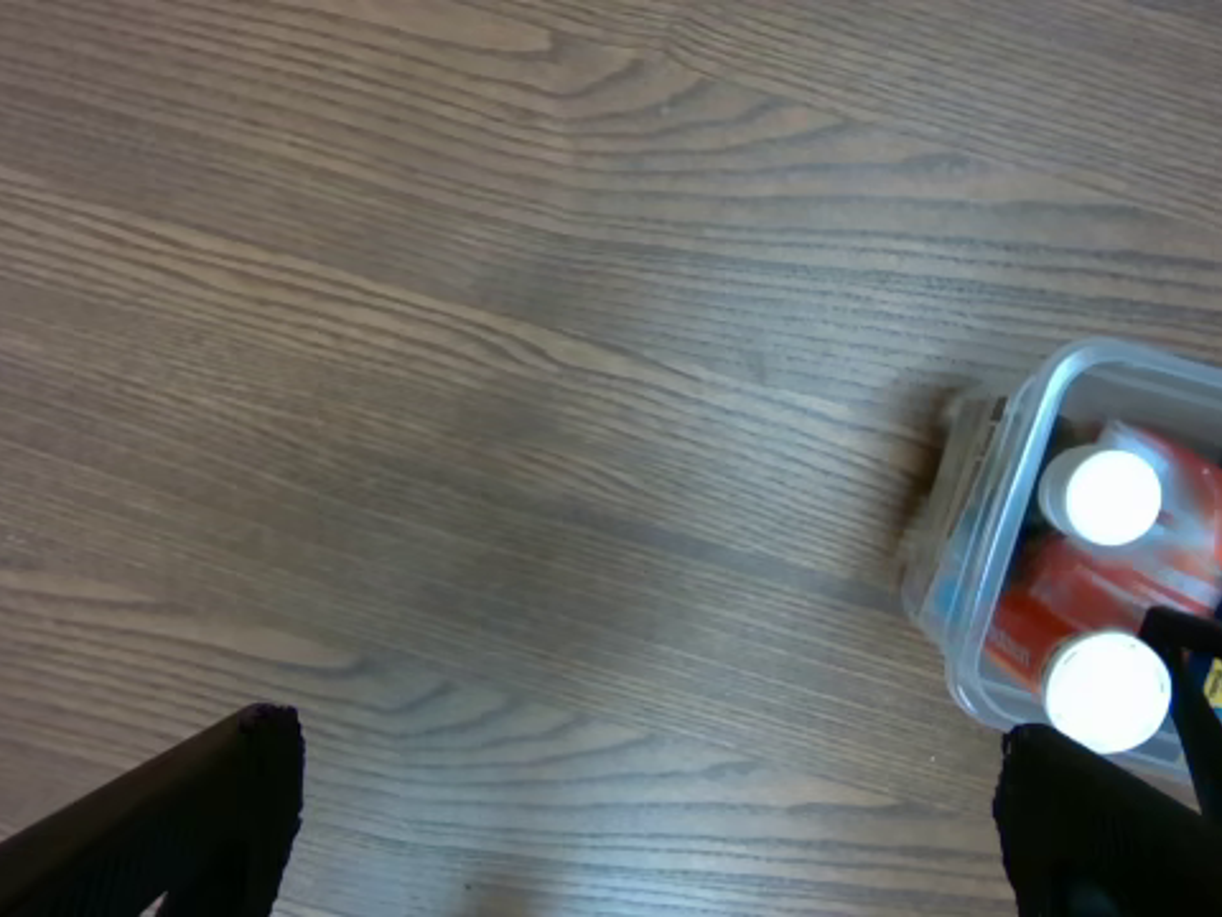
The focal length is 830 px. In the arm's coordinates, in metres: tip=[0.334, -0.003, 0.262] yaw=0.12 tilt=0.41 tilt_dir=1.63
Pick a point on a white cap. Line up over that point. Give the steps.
White cap: pixel (1106, 689)
Where the gripper would land: (628, 506)
Offset right in the image ≈ 0.133 m
Offset up in the image ≈ -0.035 m
Image right, in the arm's axes = (cos(yaw), sin(yaw)) = (cos(0.12), sin(0.12)) = (0.993, 0.120)
Image up, in the arm's axes = (-sin(yaw), cos(yaw)) = (-0.120, 0.993)
Move = offset right · image right + offset up · image up = 0.133 · (0.993, 0.120) + (-0.035) · (-0.120, 0.993) = (0.136, -0.019) m
Target = tip + move = (0.334, -0.003) + (0.136, -0.019) = (0.470, -0.022) m
Distance to move = √(0.136² + (-0.019)²) = 0.137 m
Lined up before moving (within 0.02 m)? 0.137 ≥ 0.02, so no
